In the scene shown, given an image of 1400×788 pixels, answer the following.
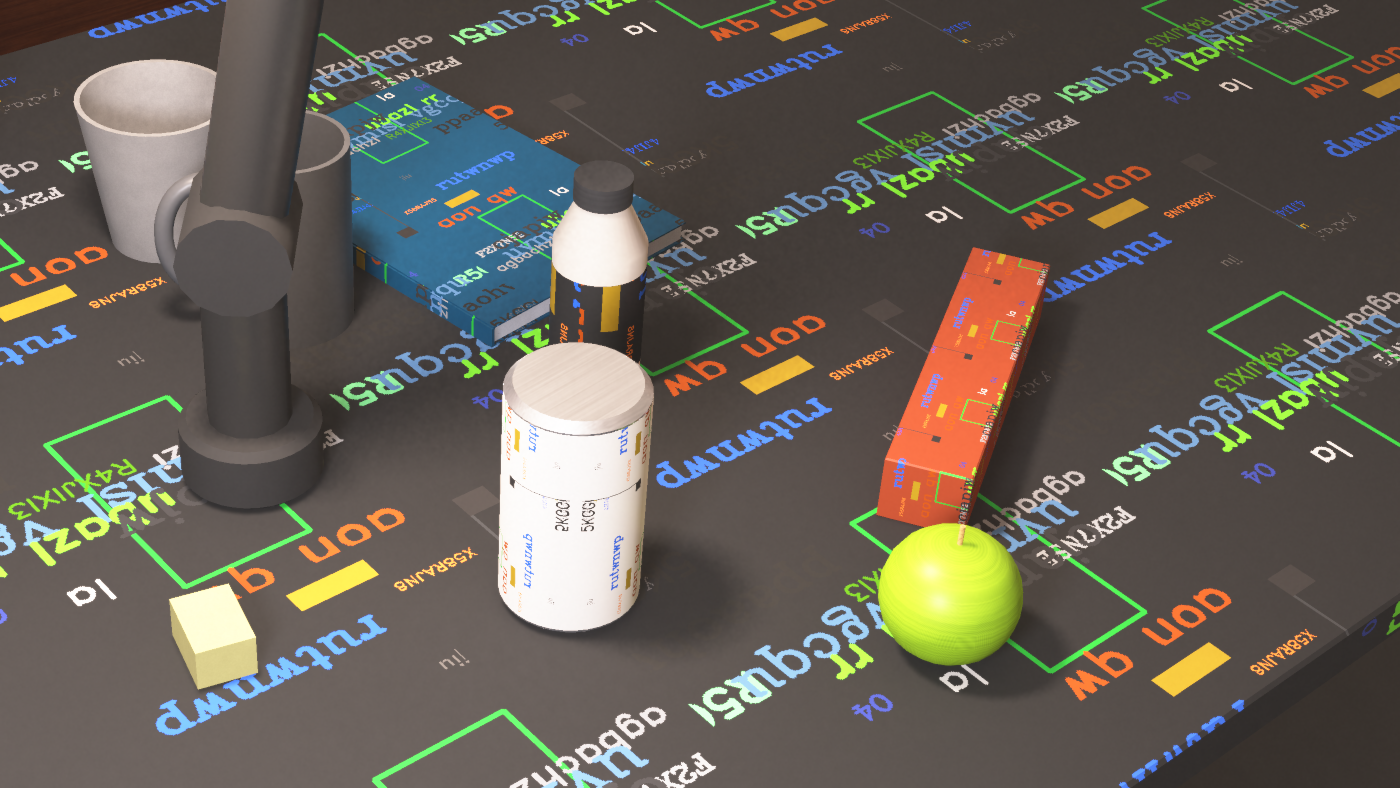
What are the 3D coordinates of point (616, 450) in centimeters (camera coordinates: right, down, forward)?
(-3.6, 2.4, 97.2)

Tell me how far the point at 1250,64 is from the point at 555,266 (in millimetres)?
618

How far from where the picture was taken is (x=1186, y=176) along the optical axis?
1.407m

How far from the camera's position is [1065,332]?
49.55 inches

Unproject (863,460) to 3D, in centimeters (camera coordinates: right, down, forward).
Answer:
(8.4, 3.4, 115.2)

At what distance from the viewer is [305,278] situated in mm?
1170

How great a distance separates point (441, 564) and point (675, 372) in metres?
0.198

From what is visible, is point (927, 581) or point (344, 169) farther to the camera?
point (344, 169)

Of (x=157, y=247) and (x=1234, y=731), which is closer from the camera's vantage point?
(x=1234, y=731)

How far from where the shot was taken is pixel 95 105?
1.236 meters

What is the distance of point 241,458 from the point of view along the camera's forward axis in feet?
3.495

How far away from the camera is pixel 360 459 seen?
112.3 cm

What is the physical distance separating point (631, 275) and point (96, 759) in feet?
1.174

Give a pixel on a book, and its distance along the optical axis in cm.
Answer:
[463, 208], 129.3 cm

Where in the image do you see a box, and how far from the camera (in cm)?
[963,392], 114.4 cm

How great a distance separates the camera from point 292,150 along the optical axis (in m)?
0.992

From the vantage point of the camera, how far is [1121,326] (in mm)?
1267

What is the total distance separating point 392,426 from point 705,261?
0.234 metres
